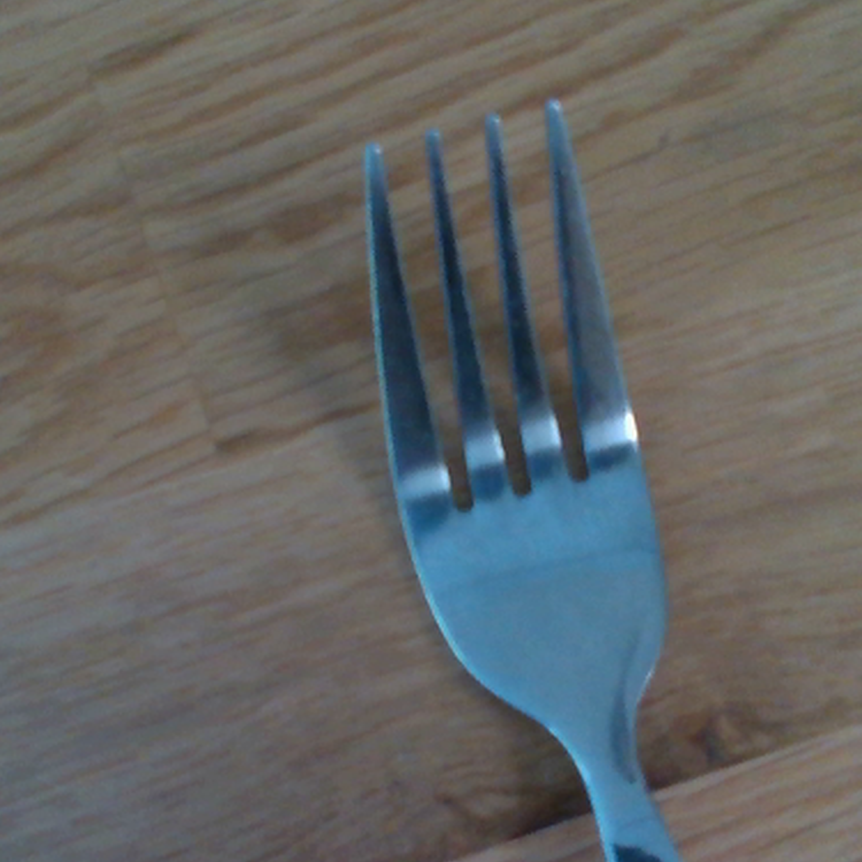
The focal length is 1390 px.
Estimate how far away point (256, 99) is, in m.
0.167
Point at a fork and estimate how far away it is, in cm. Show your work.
Position in the image: (543, 580)
Edge pixels: (442, 630), (662, 582)
Size in the image = sqrt((662 - 442)**2 + (630 - 582)**2) = 225 px
Actual size ~ 2.5 cm
Distance = focal length * actual size / size in the image = 1390 * 2.5 / 225 = 15.4 cm
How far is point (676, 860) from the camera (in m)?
0.145
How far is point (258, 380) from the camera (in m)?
0.161
